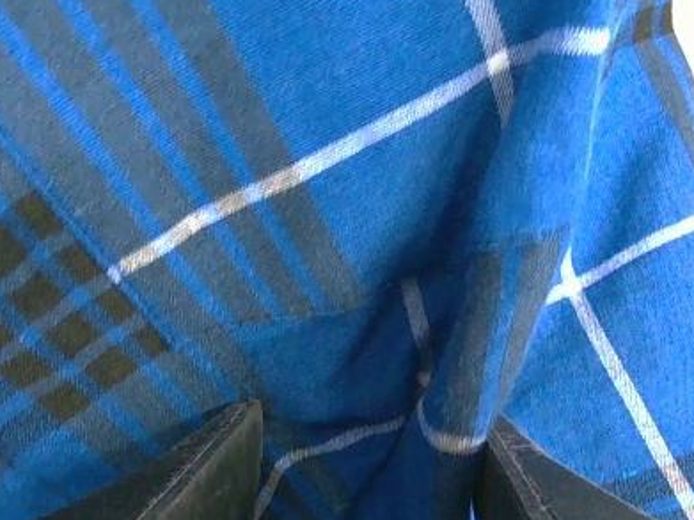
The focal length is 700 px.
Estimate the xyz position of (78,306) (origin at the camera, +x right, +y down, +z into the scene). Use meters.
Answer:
(-0.045, 0.008, 0.120)

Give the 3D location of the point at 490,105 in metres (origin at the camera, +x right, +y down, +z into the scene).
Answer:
(0.026, -0.028, 0.129)

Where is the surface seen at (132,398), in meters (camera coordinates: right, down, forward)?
(-0.038, 0.025, 0.125)

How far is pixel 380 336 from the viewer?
5.21 inches

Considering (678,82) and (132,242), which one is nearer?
(132,242)

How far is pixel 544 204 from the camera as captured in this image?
0.12m

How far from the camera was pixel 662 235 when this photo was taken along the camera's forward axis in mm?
138

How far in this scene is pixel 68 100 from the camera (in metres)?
0.12

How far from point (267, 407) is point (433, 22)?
0.08 meters

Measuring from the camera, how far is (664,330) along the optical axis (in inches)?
5.41

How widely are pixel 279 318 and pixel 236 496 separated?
0.109 ft

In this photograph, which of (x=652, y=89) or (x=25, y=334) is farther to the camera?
(x=652, y=89)

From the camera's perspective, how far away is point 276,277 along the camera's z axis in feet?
0.42

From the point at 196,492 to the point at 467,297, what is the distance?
0.186 ft

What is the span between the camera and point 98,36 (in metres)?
0.12

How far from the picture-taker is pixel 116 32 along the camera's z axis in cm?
11.7

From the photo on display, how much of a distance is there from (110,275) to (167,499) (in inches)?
1.73

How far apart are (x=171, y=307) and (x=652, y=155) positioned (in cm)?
9.9

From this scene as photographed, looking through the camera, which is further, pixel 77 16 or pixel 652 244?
pixel 652 244

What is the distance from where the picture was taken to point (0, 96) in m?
0.11

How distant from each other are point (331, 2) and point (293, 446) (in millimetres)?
82
